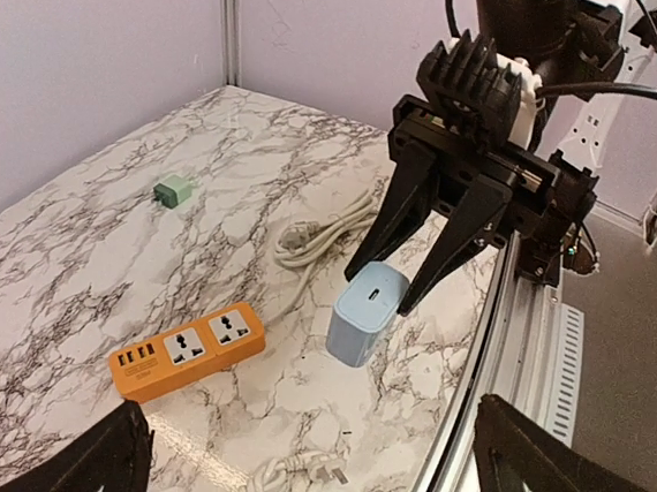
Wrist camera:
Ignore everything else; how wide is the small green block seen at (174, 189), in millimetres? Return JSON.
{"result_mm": 47}
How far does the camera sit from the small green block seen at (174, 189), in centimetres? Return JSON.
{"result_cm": 54.5}
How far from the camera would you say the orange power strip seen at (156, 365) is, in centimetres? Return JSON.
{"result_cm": 33.2}
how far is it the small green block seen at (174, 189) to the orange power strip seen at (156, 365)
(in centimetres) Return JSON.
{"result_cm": 28.5}
